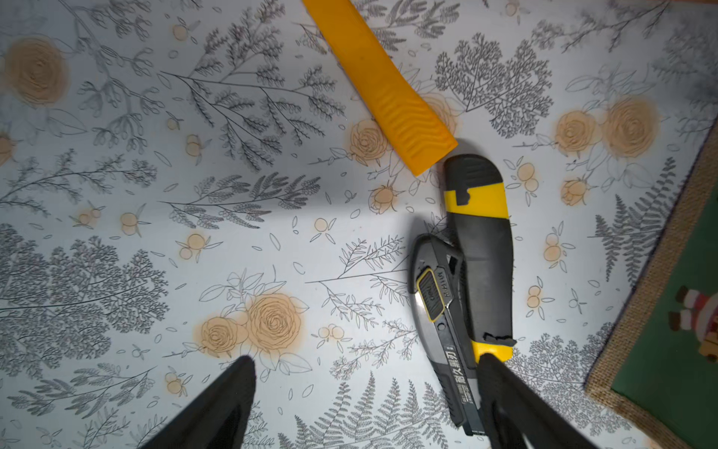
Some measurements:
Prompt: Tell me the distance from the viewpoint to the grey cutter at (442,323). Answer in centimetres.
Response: around 17.2cm

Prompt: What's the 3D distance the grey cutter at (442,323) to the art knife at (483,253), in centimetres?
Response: around 5.2cm

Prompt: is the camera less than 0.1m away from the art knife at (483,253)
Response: no

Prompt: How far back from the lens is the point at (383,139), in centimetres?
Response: around 17.6cm

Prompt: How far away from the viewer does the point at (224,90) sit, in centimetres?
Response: around 16.9cm

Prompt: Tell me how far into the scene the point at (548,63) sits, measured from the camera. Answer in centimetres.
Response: around 17.4cm

